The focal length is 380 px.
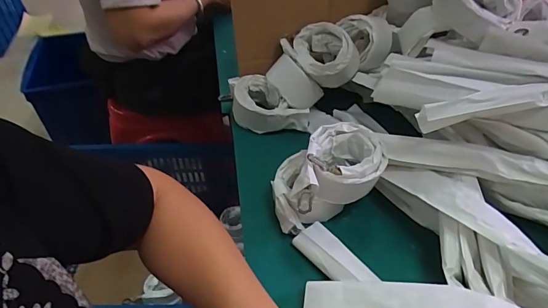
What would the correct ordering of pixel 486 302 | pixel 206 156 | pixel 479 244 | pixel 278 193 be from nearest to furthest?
pixel 486 302 < pixel 479 244 < pixel 278 193 < pixel 206 156

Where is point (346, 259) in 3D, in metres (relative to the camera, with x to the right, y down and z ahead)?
(0.083, 0.121, 0.438)

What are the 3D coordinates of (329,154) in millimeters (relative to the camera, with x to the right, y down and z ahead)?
(69, 0, 479)

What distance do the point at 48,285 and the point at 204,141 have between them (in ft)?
2.76

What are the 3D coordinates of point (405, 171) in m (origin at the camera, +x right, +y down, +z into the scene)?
(0.169, 0.023, 0.489)

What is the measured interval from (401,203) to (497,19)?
0.882 ft

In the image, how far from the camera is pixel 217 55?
910mm

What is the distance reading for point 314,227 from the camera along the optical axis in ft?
1.57

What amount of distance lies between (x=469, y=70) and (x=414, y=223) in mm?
210

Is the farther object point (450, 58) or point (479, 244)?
point (450, 58)

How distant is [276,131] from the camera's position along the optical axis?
622mm

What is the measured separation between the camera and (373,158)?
0.44 meters

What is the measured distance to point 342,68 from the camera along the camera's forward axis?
0.56 meters

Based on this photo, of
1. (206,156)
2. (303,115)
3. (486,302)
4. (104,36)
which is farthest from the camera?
(206,156)

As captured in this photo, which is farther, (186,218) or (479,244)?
(479,244)

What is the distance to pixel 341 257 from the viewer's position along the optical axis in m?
0.44

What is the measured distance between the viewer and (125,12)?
74.8 cm

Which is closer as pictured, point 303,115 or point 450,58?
point 450,58

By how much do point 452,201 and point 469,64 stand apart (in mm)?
185

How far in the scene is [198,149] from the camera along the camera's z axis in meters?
1.09

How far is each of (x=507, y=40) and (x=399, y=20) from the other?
0.17 meters

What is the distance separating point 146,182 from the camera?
1.187 ft

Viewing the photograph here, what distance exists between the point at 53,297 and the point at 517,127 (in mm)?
492
